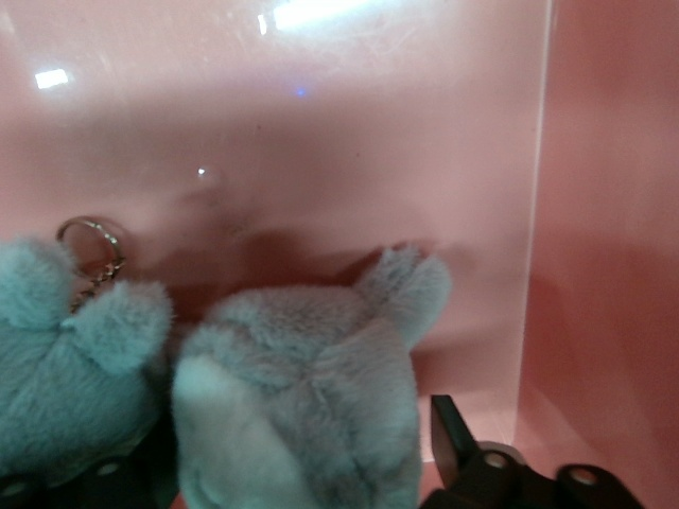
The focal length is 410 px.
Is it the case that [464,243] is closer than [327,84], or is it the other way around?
[327,84]

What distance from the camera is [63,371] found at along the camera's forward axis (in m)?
0.10

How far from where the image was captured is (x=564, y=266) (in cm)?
13.2

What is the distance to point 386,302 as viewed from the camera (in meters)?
0.14

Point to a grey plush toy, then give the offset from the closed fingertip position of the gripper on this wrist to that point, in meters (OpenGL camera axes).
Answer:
[296,414], offset (-0.001, 0.019, 0.058)

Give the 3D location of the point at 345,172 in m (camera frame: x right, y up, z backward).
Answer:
(0.001, 0.028, -0.136)

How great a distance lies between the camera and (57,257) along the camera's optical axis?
102mm

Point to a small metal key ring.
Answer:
[90, 234]

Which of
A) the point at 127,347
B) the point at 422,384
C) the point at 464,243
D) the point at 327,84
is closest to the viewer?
the point at 127,347

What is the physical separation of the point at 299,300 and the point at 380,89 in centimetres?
6.9

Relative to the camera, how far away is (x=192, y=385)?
112 millimetres

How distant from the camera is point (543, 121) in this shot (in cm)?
13.0

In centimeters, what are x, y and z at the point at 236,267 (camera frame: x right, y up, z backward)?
(-3.9, -0.4, -15.0)

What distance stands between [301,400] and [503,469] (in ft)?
0.17

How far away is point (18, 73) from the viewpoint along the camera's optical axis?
121 millimetres

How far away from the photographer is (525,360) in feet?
0.55

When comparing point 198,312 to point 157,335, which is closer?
point 157,335

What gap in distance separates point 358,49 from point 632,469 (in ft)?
0.47

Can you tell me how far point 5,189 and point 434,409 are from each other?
16.2cm
